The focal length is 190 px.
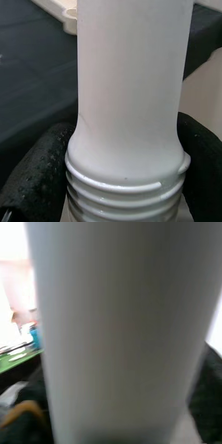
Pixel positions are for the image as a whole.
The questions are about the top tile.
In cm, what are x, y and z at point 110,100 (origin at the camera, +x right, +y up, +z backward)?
(0.0, 0.3, -6.0)

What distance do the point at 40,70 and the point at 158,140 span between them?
0.879 feet

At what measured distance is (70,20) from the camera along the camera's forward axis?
0.378 m

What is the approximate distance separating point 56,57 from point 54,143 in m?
0.275

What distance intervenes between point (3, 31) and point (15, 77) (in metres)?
0.152

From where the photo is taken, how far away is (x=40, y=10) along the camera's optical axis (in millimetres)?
435

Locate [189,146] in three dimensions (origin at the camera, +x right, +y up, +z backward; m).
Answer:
(0.030, -0.014, -0.074)

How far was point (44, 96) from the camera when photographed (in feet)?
0.829

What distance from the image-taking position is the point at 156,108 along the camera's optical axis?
2.41 inches

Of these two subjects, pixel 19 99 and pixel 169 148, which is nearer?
pixel 169 148

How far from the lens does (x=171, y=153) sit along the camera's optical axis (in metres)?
0.067

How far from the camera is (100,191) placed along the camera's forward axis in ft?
0.201

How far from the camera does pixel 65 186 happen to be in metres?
0.069

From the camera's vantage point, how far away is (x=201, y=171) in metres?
0.066

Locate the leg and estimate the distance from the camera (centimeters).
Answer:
(129,92), 5.8 centimeters

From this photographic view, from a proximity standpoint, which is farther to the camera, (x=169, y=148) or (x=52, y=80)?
(x=52, y=80)

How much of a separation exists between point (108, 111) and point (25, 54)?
30.5 cm

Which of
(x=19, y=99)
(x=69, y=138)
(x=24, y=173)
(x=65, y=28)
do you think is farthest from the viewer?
(x=65, y=28)
